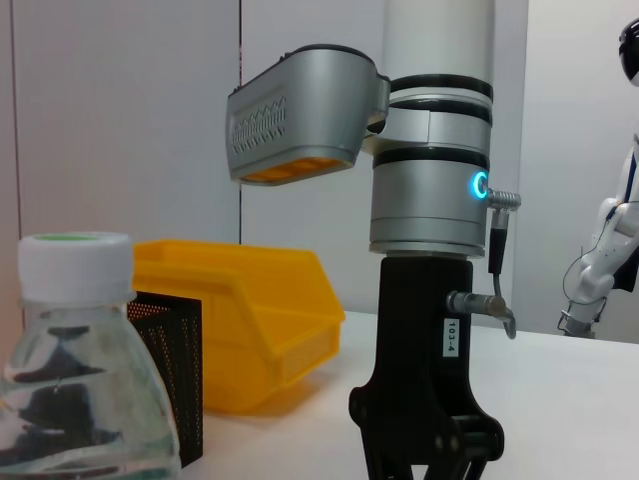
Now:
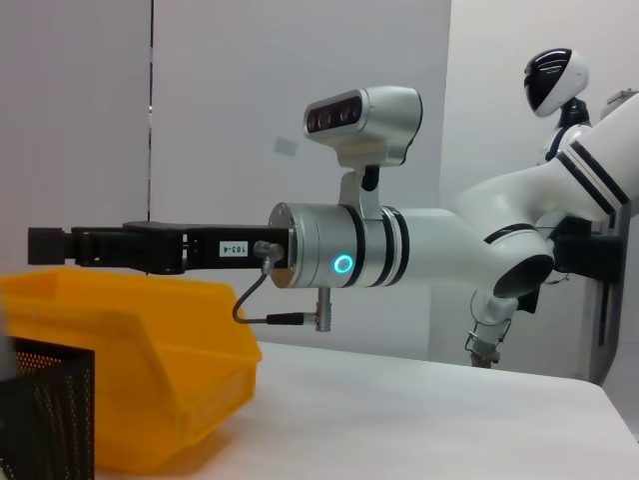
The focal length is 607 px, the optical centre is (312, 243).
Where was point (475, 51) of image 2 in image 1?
[567, 19]
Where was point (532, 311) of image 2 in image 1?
[630, 290]
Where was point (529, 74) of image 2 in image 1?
[624, 41]
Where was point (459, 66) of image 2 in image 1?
[550, 36]
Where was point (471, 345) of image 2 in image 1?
[564, 325]
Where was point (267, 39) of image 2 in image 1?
[347, 20]
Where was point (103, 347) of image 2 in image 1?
[207, 301]
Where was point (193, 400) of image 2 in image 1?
[283, 349]
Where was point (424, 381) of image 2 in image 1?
[504, 346]
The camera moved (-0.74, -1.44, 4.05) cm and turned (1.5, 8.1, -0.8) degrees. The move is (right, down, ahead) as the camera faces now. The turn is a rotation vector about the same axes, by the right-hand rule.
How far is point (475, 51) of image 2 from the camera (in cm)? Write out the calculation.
Match in image 1: (567, 19)
Lens distortion: small
Without the rotation = (567, 19) rotated by (-1.5, -8.1, 0.8) degrees = (472, 50)
Shift in x = 472 - 475 = -3 px, too small to triangulate
Depth by eye ≈ 246.7 cm
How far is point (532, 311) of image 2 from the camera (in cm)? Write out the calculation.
Match in image 1: (630, 290)
Lens distortion: small
Without the rotation = (630, 290) rotated by (-1.5, -8.1, 0.8) degrees = (527, 306)
Shift in x = 527 - 532 = -5 px, too small to triangulate
Depth by eye ≈ 190.7 cm
